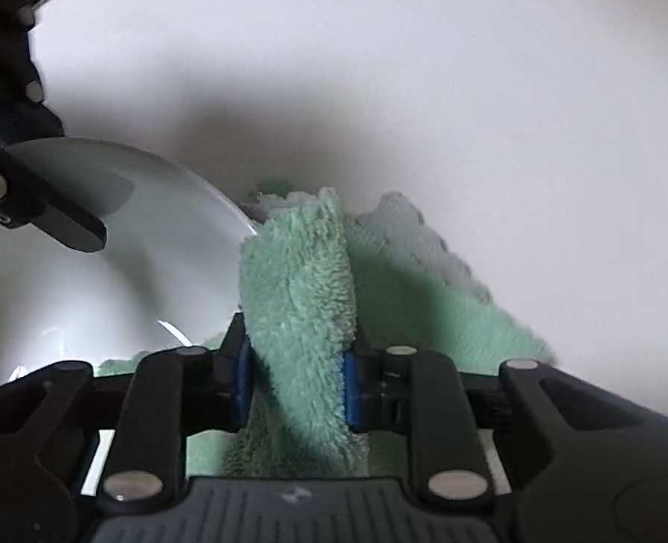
depth check: point (219, 284) vs point (65, 36), which is farther -> point (65, 36)
Tell me the distance between the camera and point (77, 307). In inches, please. Roughly is fine. -> 8 in
In terms of depth, which comes first from the camera: point (180, 88) or point (589, 407)? -> point (589, 407)
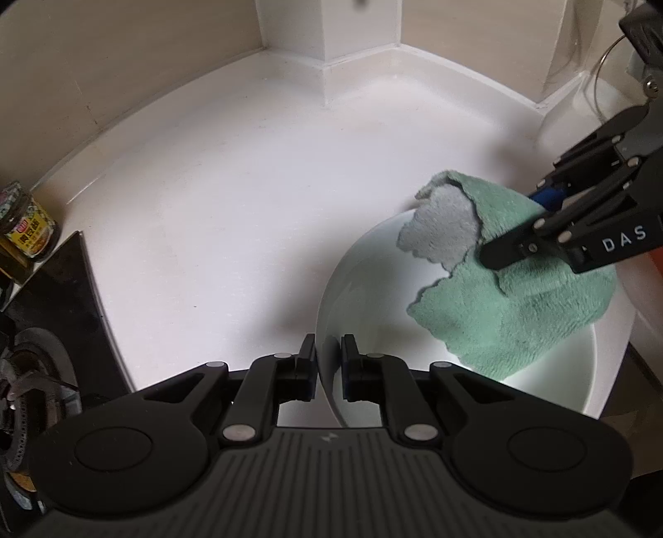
depth check: point (183, 299) vs point (230, 175), which is farther -> point (230, 175)
Tell me the distance between the camera and point (147, 168). In inches, please. Roughly is fine. -> 14 in
In terms of depth, which comes first from the camera: point (409, 163) or point (147, 309)? -> point (147, 309)
